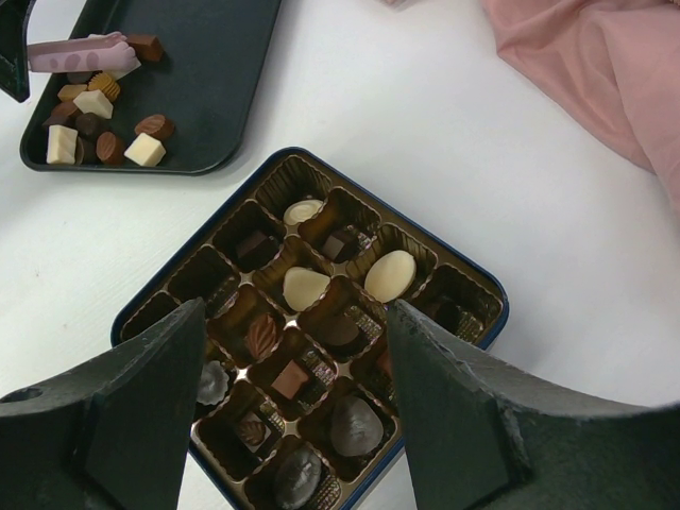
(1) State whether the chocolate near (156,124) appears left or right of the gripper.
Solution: left
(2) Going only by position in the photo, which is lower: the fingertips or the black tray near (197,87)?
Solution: the fingertips
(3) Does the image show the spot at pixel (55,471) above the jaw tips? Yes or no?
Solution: no
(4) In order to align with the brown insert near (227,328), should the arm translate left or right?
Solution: left
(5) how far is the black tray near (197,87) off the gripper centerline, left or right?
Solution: 9.8 cm to the left
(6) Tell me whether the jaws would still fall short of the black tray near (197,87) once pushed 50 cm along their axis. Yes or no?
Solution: no
